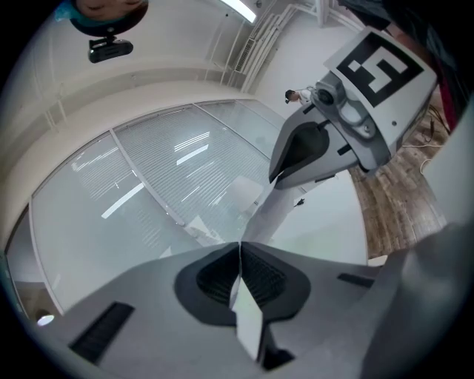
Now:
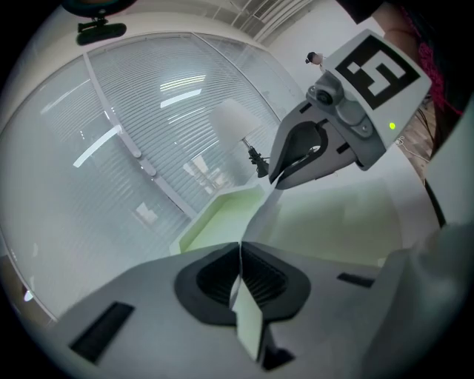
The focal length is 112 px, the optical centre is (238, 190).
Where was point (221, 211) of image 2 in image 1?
hidden
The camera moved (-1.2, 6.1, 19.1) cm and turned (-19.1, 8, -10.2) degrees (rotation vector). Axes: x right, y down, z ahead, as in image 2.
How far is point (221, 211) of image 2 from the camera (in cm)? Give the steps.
Same point in image 1: hidden, so can't triangulate
Estimated depth ≈ 42.8 cm
